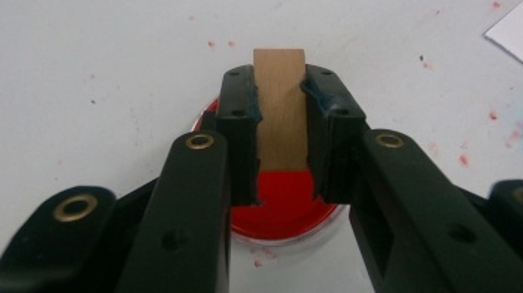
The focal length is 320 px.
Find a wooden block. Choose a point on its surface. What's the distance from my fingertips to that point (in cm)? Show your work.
Where the fingertips would meet: pixel (275, 100), depth: about 10.8 cm
Wooden block: pixel (279, 64), depth: about 11.0 cm
Ahead = object depth - fingertip depth = 11.0 - 10.8 = 0.2 cm
Right of the fingertips: about 0.2 cm
Down from the fingertips: about -1.2 cm
Straight-line distance = sqrt(ahead^2 + right^2 + down^2) = sqrt(0.2^2 + 0.2^2 + (-1.2)^2) = 1.2 cm
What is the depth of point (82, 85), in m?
0.186
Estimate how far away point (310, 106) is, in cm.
10.1
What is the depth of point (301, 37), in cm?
18.8
